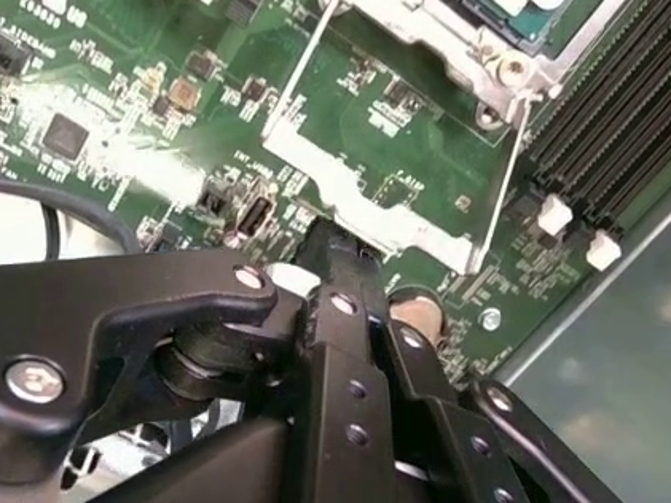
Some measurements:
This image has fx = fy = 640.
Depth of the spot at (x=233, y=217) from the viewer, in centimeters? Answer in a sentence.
The spot at (x=233, y=217) is at a depth of 18.9 centimeters.
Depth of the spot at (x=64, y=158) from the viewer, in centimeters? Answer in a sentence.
The spot at (x=64, y=158) is at a depth of 18.6 centimeters.
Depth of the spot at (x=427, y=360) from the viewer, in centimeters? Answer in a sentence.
The spot at (x=427, y=360) is at a depth of 12.7 centimeters.
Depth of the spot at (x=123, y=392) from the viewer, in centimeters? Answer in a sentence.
The spot at (x=123, y=392) is at a depth of 9.7 centimeters.
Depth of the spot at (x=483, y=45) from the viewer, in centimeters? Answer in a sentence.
The spot at (x=483, y=45) is at a depth of 18.0 centimeters.
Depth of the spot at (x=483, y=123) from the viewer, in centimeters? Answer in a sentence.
The spot at (x=483, y=123) is at a depth of 19.1 centimeters.
